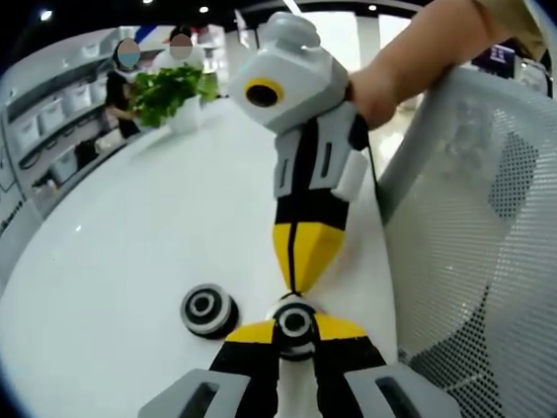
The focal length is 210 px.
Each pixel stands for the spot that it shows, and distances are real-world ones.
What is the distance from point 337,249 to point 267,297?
0.07 metres

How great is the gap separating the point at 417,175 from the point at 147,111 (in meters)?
0.82

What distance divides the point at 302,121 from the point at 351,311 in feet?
0.49

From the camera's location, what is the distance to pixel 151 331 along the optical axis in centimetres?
13.7

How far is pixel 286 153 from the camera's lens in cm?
17.1

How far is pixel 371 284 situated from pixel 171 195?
0.32 meters

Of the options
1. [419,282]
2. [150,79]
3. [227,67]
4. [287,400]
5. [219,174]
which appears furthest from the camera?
[227,67]

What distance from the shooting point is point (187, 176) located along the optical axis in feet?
1.22

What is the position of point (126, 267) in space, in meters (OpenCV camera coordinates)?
(-0.190, 0.067, 0.204)

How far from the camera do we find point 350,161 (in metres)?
0.12

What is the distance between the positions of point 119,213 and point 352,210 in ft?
1.31

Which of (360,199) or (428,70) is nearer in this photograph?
(428,70)

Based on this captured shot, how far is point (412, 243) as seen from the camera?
180mm

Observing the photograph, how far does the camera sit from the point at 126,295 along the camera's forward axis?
17.0 centimetres

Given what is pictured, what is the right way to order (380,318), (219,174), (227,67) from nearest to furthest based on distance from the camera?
1. (380,318)
2. (219,174)
3. (227,67)

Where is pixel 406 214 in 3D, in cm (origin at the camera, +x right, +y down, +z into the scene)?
(14.5, 0.5, 20.8)

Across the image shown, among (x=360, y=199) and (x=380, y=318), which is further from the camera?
(x=360, y=199)

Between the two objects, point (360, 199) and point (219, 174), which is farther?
point (219, 174)

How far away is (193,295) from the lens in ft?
0.47

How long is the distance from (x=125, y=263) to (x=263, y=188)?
21.3cm

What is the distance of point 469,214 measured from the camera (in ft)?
0.40

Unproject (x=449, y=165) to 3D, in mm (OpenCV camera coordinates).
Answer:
(169, -47, 155)

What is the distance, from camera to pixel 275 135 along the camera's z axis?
469 millimetres
